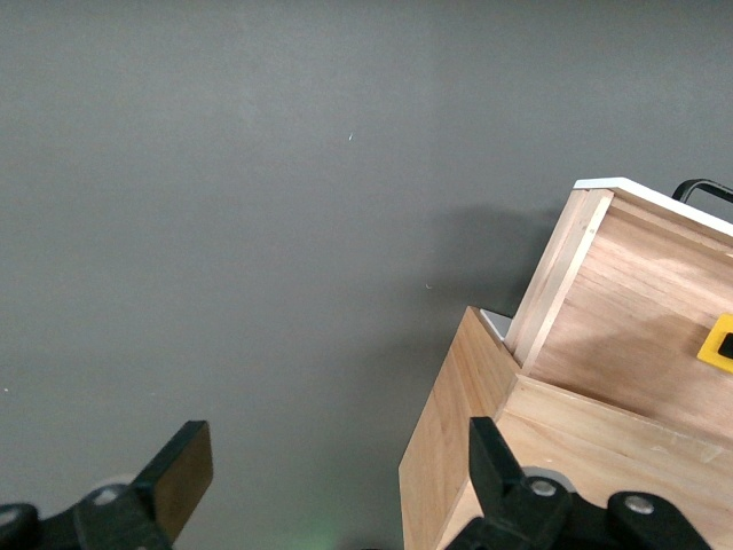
(1) How far away does the black bar handle sit from the point where this was shot?
Solution: 38.7 cm
(2) I need to point straight at the black bar handle. How much left/right, how much up/down?
Solution: 28.7 cm to the right and 12.3 cm up
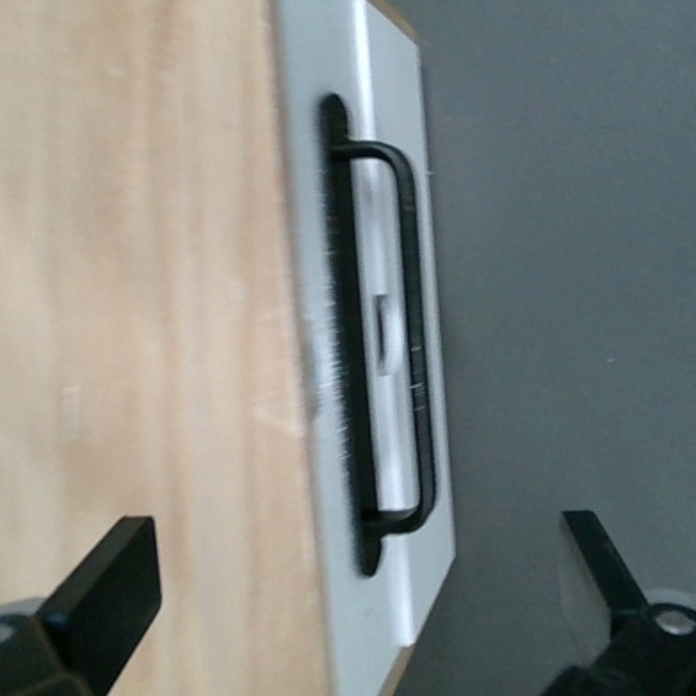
(3) How far away does the handle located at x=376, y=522 sit from the point where this was shot?
Solution: 30.5 cm
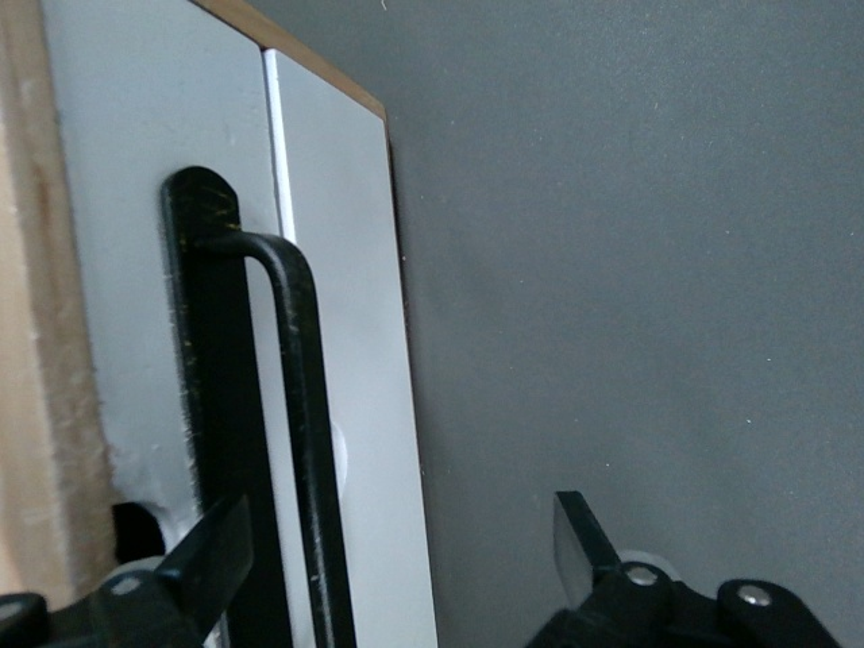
(4) How far away does the handle located at x=203, y=209 sit from the point where this was shot?
Solution: 15.7 cm
